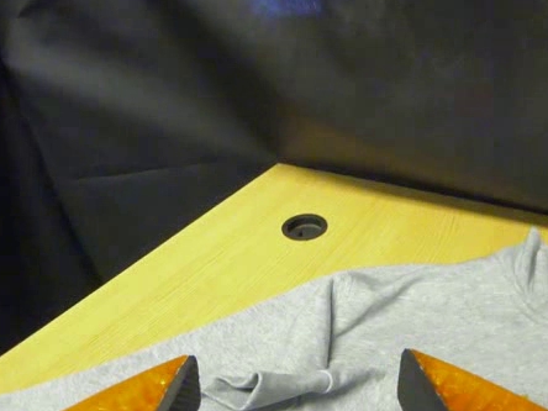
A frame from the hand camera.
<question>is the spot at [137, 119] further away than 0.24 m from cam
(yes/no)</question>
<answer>Yes.</answer>
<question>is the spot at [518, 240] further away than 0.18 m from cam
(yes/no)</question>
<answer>Yes.</answer>
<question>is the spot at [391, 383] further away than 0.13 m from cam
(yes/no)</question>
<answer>Yes.</answer>
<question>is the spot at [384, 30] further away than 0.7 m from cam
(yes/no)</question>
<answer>No.</answer>
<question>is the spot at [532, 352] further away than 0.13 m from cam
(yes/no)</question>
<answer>Yes.</answer>
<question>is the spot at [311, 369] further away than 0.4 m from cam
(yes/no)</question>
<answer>No.</answer>
